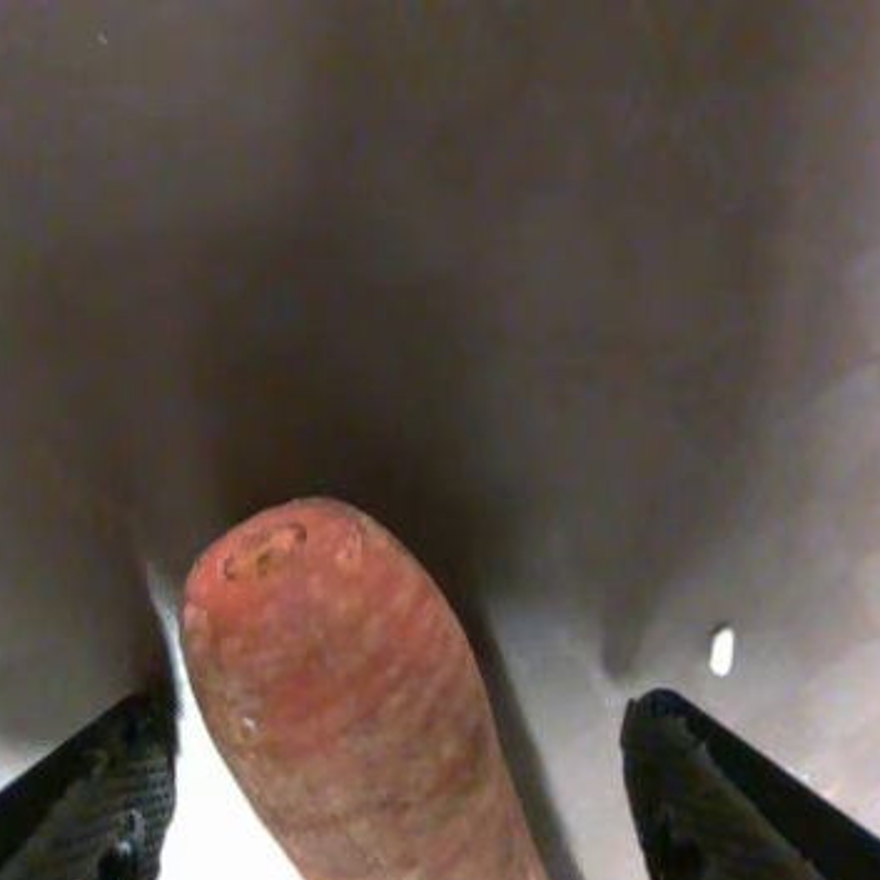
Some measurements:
three-part gripper move to the carrot at (332, 674) (centimeters; use signs: + is right and up and forward): [-0.4, 2.4, -1.6]
